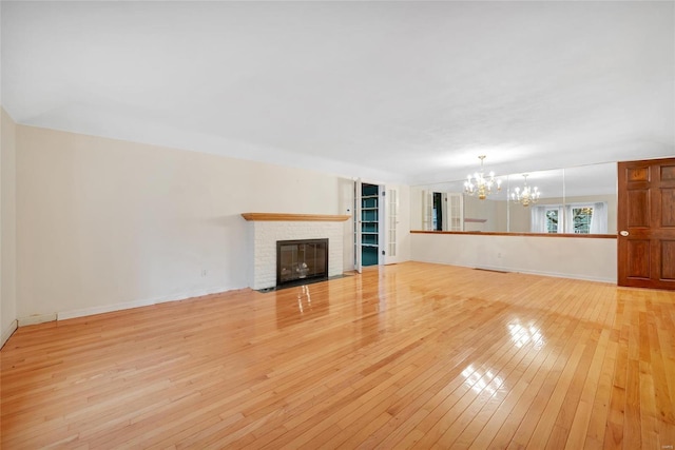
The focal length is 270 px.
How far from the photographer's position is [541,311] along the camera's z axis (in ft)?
11.6

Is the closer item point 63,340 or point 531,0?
point 531,0

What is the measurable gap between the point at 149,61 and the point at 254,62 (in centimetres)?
86

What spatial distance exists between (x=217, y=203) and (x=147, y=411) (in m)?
3.28

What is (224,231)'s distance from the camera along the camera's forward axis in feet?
15.0

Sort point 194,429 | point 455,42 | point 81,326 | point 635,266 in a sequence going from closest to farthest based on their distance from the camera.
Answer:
point 194,429, point 455,42, point 81,326, point 635,266

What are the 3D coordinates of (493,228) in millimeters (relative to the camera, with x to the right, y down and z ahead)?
(3806, 77, 6715)

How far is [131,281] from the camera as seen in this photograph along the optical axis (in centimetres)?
369

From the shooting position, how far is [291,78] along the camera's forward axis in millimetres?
2578

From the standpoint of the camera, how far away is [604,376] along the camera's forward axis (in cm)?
204

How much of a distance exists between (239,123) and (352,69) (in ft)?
6.60

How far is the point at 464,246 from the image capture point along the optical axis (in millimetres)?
7098

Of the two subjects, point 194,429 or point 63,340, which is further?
point 63,340

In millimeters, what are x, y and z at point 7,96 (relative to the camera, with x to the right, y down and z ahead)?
(-3075, -1200, 2561)

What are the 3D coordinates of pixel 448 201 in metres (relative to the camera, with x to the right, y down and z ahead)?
(3.04, -0.63, 7.49)

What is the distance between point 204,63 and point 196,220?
257 centimetres

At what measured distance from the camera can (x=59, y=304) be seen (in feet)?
10.6

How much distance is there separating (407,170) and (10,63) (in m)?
6.57

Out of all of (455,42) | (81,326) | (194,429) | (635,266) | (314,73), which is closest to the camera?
(194,429)

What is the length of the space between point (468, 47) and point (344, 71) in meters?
1.01

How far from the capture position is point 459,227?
286 inches

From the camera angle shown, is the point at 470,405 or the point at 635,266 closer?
the point at 470,405

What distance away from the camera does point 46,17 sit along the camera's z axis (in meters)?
1.73
